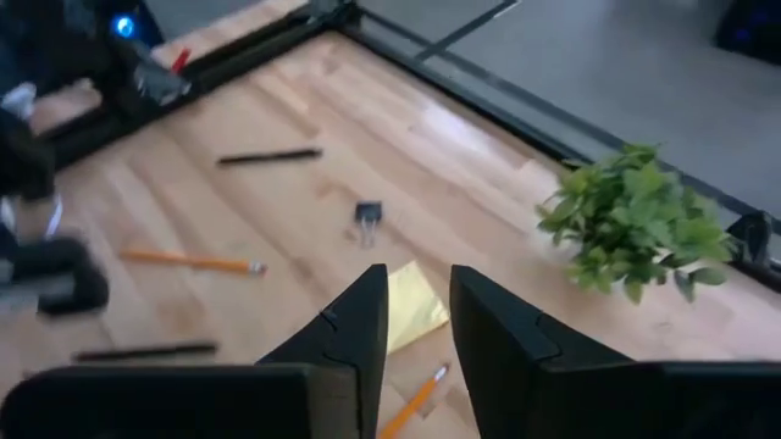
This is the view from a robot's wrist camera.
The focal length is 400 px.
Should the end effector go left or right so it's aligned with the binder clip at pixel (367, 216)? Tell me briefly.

Going by the photo, left.

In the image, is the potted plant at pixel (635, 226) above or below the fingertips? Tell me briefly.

The potted plant at pixel (635, 226) appears above the fingertips in the image.

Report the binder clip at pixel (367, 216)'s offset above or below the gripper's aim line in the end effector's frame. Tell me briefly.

It's 114 millimeters down.

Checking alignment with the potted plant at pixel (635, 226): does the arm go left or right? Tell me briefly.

Going by the photo, right.

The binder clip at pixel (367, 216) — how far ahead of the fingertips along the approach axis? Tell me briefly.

Looks like 358 millimeters.

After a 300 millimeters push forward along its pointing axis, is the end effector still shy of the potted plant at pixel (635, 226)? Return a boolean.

False

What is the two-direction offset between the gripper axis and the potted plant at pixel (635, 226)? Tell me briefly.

Go 182 millimeters right and 60 millimeters down.

